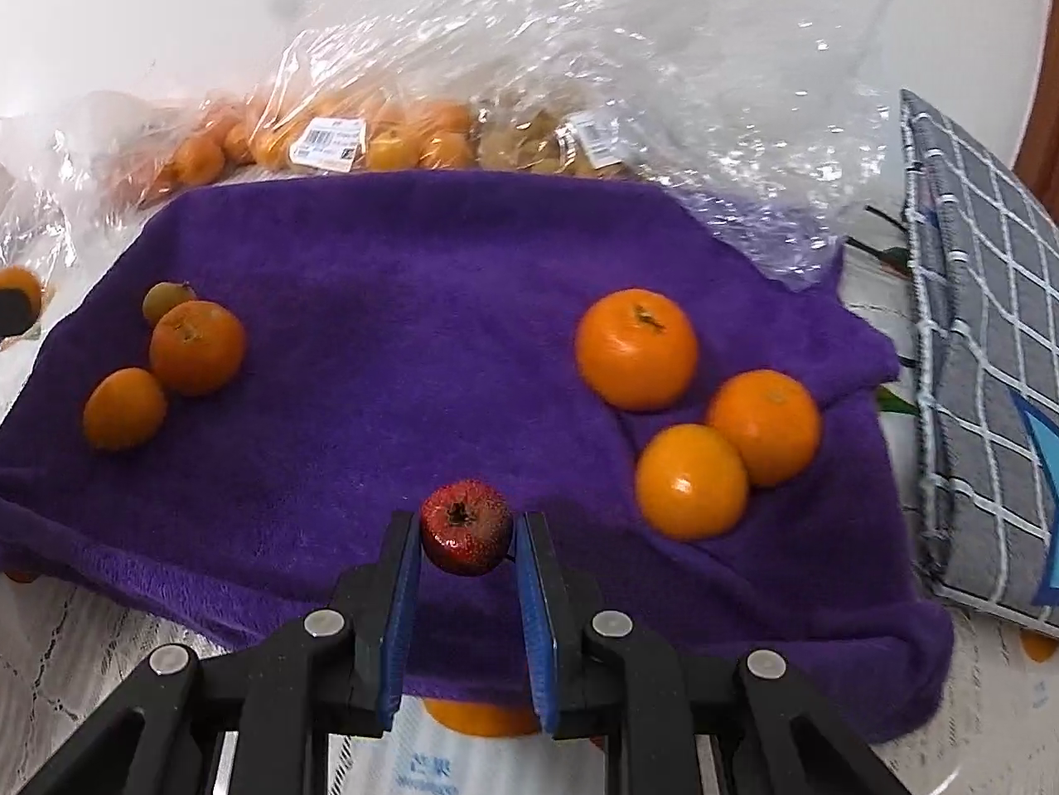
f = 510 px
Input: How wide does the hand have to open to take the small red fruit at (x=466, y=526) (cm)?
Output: roughly 2.1 centimeters
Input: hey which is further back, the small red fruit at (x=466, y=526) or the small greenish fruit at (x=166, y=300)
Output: That would be the small greenish fruit.
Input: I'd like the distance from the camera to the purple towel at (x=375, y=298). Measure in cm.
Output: 22.3 centimeters or so.
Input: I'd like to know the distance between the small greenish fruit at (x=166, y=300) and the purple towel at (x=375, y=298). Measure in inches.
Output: I'd say 3.9 inches.
